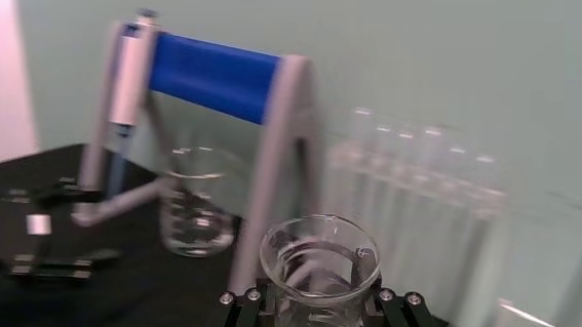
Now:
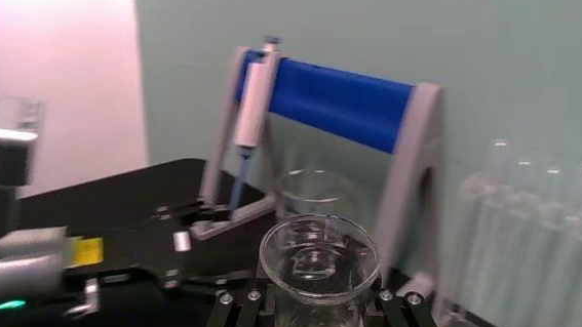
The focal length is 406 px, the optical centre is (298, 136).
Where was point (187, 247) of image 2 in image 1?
[45, 230]
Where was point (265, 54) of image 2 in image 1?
[138, 28]
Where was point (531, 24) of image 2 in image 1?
out of view
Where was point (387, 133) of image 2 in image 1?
[258, 105]
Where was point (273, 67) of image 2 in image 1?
[149, 41]
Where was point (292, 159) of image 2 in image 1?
[184, 139]
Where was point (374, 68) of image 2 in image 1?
[255, 43]
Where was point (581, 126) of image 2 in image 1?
[431, 94]
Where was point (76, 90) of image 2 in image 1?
out of view
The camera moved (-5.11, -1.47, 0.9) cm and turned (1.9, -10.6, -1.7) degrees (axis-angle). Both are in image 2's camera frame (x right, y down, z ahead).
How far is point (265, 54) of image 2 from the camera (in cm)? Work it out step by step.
Same point in image 1: (138, 28)
Lens distortion: small
With the camera's turn undone = (138, 28) rotated by (-1.9, 10.6, 1.7) degrees = (223, 44)
Shift in x = 223 − 265 = -42 px
Pixels from centre = 223 − 298 = -75 px
Depth = (focal length × move right − pixels from centre × move ahead) ÷ shift = (406 × (-5.11) − (-75) × 0.9) ÷ (-42) = (-2074.66 − (-67.5)) ÷ (-42) = -2007.16 ÷ (-42) = 47.8 cm
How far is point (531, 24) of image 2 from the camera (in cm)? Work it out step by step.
Same point in image 1: out of view, so can't triangulate
Depth ≈ 37.4 cm
